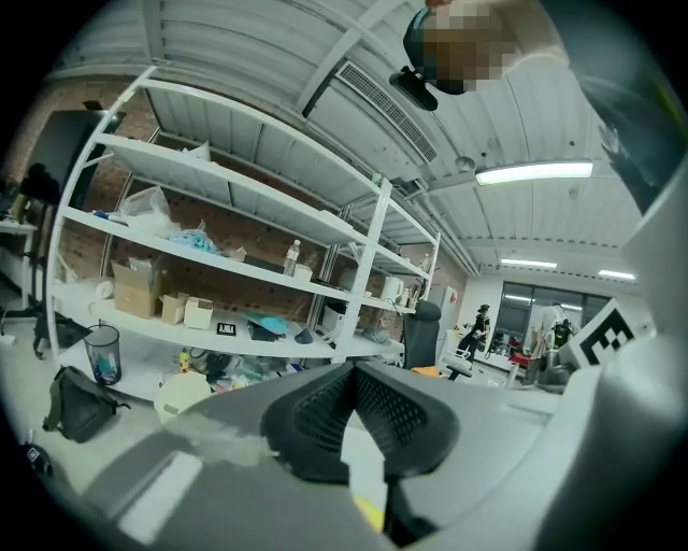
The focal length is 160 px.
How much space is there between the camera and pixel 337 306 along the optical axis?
160.7 centimetres

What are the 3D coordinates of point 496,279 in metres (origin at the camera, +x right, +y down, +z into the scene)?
(4.091, 0.032, 3.545)

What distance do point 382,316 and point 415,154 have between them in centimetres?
190.3

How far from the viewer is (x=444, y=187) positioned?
168.2 cm

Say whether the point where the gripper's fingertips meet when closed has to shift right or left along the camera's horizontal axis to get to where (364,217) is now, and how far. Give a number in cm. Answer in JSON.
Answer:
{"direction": "right", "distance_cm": 18.2}

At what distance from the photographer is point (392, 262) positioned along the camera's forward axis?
1.488m

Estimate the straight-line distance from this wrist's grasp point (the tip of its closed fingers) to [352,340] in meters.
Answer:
1.356

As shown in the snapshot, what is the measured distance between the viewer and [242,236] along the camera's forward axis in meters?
1.170

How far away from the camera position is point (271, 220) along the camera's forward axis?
120.3 cm

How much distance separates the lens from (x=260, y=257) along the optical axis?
1272 mm

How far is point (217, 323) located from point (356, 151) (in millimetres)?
1956

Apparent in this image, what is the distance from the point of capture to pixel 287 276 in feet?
2.914

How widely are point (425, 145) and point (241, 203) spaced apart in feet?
5.538

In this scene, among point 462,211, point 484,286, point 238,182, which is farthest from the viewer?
point 484,286

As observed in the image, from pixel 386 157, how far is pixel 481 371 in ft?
14.477

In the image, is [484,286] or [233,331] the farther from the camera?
[484,286]

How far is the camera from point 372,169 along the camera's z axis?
5.364ft

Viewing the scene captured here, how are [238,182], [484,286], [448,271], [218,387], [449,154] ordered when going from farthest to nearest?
[484,286] → [448,271] → [449,154] → [218,387] → [238,182]

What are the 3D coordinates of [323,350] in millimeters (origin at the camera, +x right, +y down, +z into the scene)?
(-157, 473, 1008)

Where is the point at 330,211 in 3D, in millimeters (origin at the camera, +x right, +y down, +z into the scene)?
(-162, -660, 1539)

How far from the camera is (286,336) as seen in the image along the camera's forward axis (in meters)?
1.027

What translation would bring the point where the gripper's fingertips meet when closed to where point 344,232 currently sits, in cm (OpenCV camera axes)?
(-2.3, -33.3, 87.5)

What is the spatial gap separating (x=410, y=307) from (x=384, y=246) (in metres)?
0.825

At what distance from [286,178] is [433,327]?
1.850m

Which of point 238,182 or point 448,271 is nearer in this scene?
point 238,182

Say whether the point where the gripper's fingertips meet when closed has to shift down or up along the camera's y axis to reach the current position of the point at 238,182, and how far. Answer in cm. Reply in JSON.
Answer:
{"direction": "up", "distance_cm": 50.5}

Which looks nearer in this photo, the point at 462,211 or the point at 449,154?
the point at 449,154
